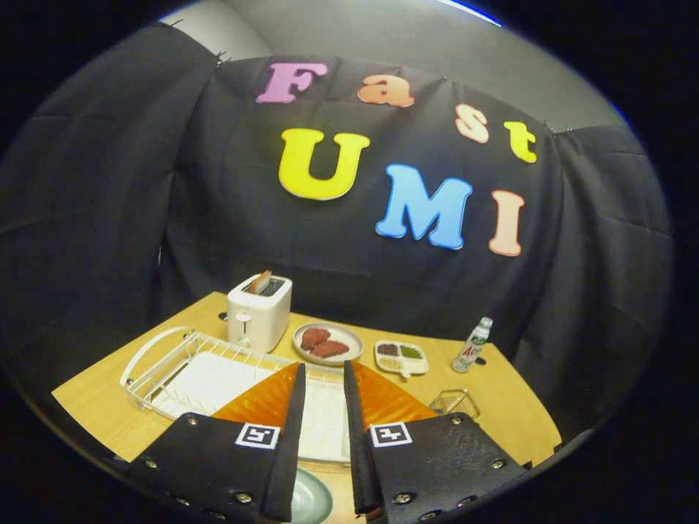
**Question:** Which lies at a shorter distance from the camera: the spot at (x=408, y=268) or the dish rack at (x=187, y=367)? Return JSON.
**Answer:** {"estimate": "dish rack at (x=187, y=367)"}

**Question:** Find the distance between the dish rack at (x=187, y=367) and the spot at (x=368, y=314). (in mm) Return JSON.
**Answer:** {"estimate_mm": 681}

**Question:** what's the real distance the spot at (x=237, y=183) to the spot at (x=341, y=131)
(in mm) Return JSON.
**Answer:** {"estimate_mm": 475}

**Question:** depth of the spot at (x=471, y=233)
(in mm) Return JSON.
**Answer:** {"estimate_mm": 878}

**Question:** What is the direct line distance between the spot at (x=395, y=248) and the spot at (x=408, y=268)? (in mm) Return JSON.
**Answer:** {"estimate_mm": 100}

